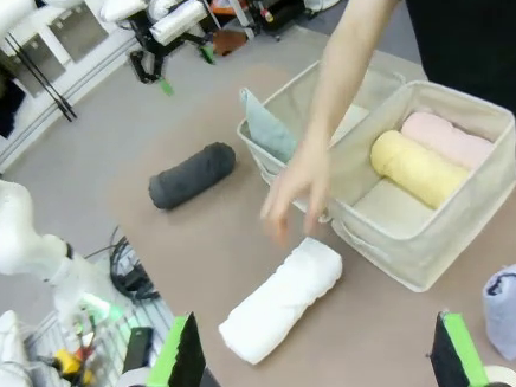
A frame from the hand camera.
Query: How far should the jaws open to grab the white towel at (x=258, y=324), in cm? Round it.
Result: 7 centimeters.
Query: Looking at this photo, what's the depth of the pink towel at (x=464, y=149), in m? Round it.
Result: 0.67 meters.
